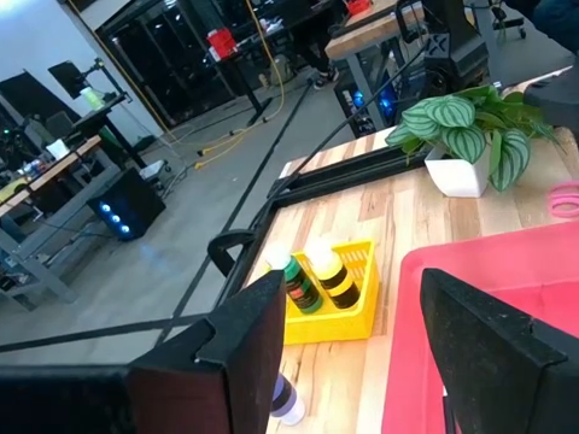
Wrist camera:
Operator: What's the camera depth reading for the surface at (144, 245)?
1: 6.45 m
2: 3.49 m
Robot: 2
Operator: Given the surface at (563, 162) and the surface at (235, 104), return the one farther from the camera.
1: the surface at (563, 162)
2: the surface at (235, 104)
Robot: 2
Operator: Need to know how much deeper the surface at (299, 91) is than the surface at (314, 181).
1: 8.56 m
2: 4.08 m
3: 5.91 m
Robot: 2
